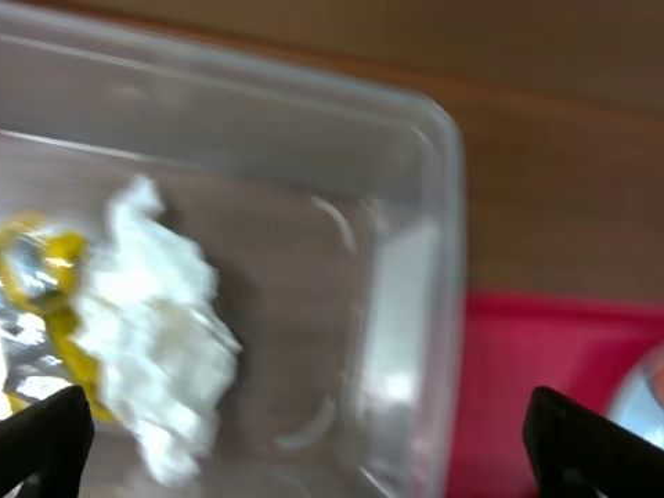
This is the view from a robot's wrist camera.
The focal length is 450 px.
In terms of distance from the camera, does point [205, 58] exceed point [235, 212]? no
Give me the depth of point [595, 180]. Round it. approx. 33 cm
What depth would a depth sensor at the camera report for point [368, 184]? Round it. approx. 27 cm
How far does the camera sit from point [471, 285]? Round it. approx. 29 cm
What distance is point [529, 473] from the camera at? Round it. approx. 27 cm
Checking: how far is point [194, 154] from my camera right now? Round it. approx. 26 cm
